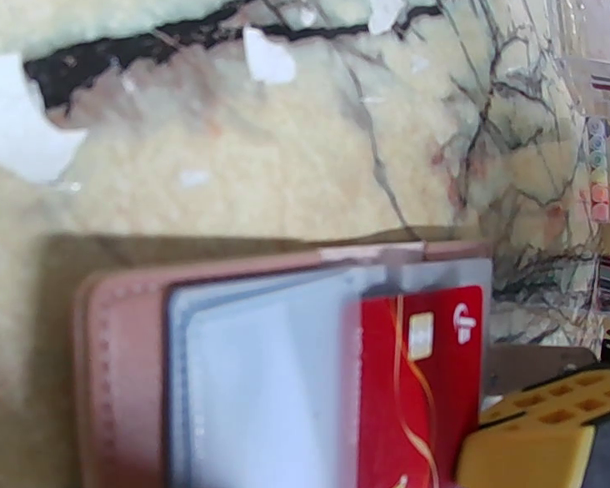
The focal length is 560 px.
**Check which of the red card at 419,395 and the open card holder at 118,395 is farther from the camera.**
the red card

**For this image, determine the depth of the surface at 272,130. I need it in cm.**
10.9 centimetres

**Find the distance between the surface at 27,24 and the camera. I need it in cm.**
6.7 centimetres

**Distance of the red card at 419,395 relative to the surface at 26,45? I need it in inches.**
4.5 inches

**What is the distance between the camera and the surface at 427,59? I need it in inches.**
6.6 inches

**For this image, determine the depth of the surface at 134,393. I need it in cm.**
7.5 centimetres

